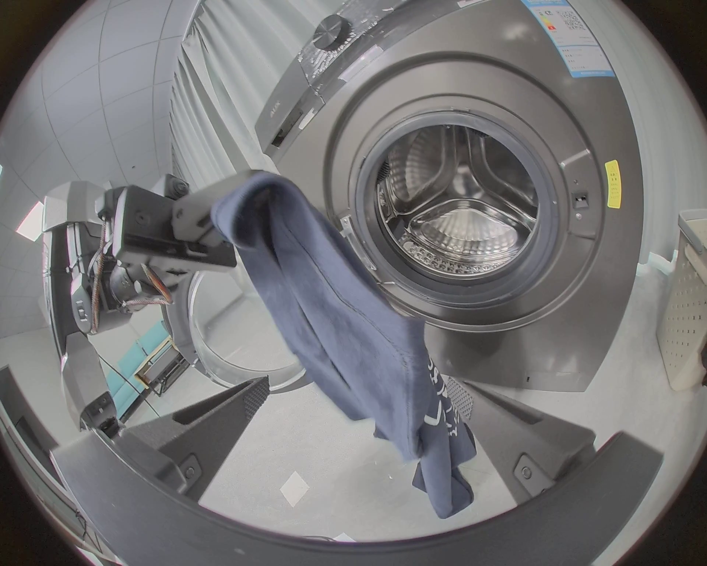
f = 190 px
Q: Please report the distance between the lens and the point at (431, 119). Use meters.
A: roughly 0.180 meters
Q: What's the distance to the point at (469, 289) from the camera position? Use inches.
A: roughly 13.0 inches
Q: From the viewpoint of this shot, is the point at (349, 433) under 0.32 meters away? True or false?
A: false
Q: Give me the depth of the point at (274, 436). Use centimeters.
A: roughly 58.6 centimeters
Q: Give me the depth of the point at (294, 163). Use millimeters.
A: roughly 348 millimeters
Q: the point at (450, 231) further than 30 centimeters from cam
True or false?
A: true
